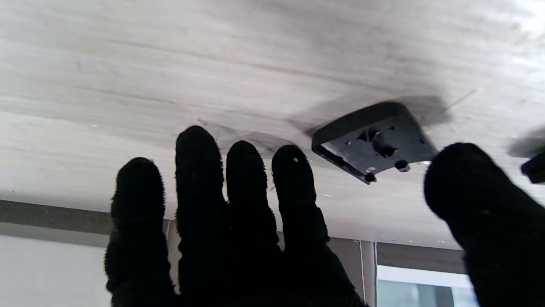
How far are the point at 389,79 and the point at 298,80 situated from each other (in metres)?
0.03

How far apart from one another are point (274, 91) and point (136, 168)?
0.06m

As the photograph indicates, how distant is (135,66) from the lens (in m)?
0.07

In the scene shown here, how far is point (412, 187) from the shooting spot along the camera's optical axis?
156 mm

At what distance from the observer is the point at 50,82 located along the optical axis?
0.08 metres

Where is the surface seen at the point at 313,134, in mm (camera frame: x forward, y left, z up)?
(102, -20, 9)

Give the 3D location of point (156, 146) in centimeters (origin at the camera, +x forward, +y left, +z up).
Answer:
(12.8, 6.2, 0.4)

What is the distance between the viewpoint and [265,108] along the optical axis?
8.8cm

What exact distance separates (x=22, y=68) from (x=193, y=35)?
2.65 inches

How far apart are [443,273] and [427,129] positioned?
59.2cm

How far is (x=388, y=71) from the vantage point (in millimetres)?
67

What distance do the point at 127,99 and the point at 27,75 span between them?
0.03 metres

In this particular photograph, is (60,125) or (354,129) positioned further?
(60,125)

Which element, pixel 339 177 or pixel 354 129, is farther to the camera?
pixel 339 177

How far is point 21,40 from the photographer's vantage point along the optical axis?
67 millimetres

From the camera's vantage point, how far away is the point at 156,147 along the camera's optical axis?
129 millimetres

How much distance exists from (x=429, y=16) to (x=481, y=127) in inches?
2.40

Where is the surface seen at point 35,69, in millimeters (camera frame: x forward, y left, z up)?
(78, 80, 29)

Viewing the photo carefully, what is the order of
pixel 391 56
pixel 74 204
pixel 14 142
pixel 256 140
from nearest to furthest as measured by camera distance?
pixel 391 56
pixel 256 140
pixel 14 142
pixel 74 204

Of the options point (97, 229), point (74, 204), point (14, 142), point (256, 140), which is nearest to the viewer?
point (256, 140)

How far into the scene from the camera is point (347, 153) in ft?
0.32

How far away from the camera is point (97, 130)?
0.383 feet

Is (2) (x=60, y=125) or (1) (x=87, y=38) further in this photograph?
(2) (x=60, y=125)
